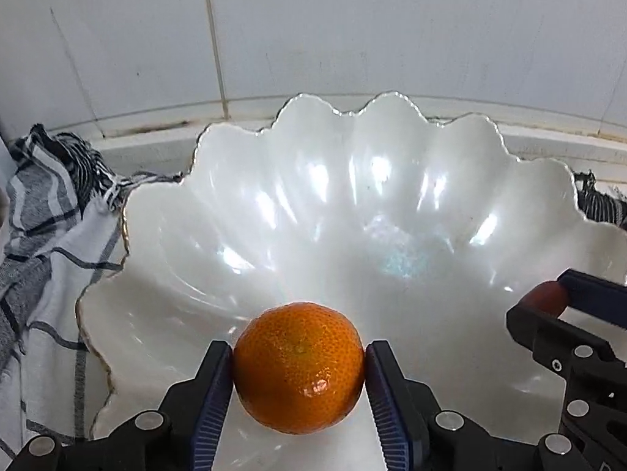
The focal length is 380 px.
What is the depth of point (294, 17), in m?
0.206
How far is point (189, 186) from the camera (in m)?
0.200
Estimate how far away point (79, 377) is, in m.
0.194
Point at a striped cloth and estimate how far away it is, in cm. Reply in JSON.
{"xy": [16, 267], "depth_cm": 21.1}
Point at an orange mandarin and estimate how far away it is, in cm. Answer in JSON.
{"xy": [300, 371], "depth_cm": 9.7}
